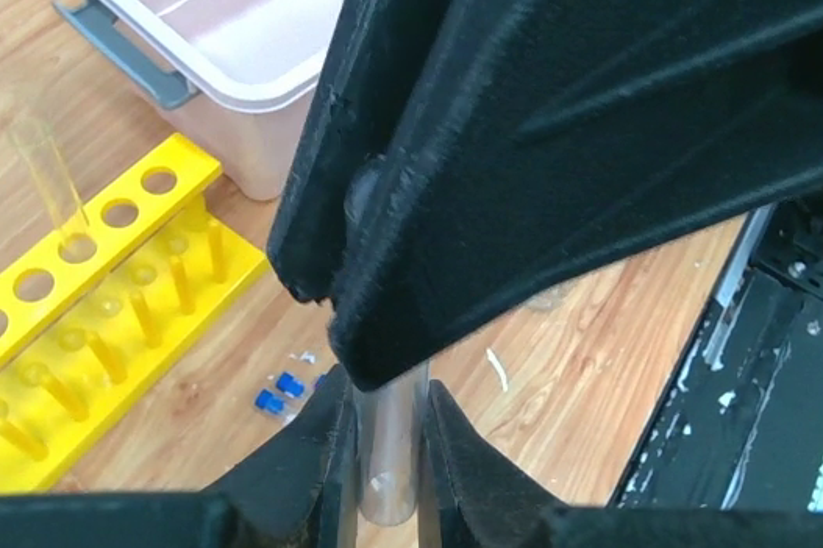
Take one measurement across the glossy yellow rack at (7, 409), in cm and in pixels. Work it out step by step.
Real span ≈ 11.3 cm
Edges: (19, 259), (134, 401)
Span in the image = √((134 - 19)² + (401 - 259)²) = 183 px
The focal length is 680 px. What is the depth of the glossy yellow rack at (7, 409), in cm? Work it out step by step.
Distance from the camera = focal length × real span / span in the image = 680 × 11.3 / 183 = 42.0 cm
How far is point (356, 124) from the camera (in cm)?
8.6
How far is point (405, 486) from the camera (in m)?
0.13
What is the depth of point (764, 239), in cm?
56.9
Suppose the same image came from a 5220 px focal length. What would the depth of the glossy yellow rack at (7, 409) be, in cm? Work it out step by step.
Distance from the camera = focal length × real span / span in the image = 5220 × 11.3 / 183 = 322.3 cm
